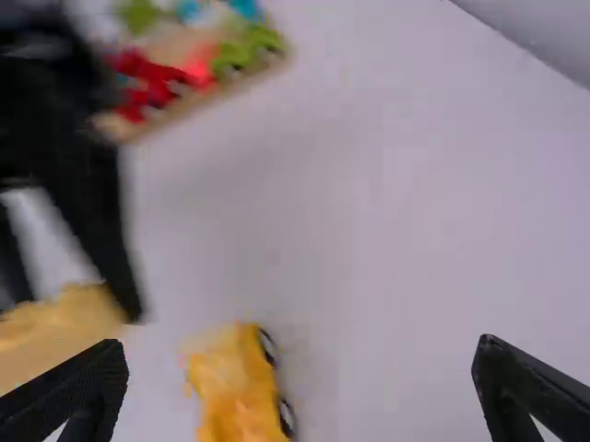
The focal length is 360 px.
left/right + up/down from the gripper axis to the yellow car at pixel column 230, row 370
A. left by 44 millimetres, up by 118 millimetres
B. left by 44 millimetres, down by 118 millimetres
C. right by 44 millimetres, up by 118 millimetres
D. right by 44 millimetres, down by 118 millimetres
B
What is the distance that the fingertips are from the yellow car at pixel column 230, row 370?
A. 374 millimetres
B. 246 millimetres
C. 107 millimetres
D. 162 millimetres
D
